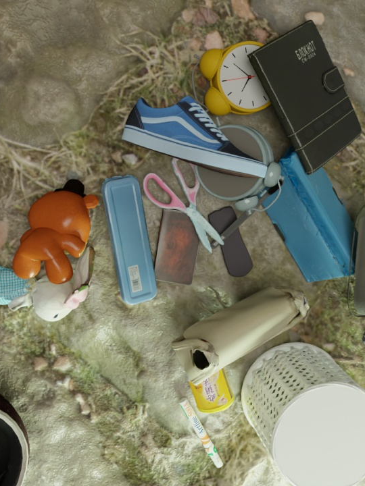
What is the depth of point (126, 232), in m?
0.988
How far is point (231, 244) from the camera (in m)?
1.054
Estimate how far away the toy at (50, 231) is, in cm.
95.6
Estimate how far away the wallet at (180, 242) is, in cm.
104.1
